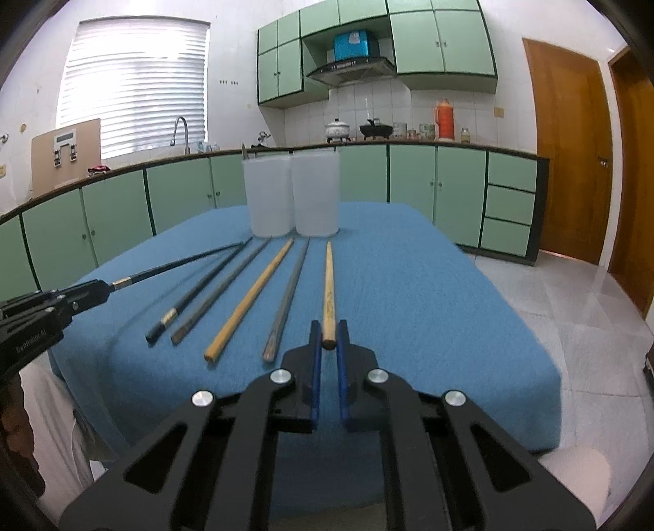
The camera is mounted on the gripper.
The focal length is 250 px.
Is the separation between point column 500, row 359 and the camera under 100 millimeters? No.
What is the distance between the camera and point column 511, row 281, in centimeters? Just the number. 122.7
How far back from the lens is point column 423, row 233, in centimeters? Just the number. 37.6
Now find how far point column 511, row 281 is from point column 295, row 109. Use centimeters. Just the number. 275.1
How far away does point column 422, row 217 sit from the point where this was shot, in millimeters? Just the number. 478
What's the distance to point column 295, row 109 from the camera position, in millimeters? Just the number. 2496
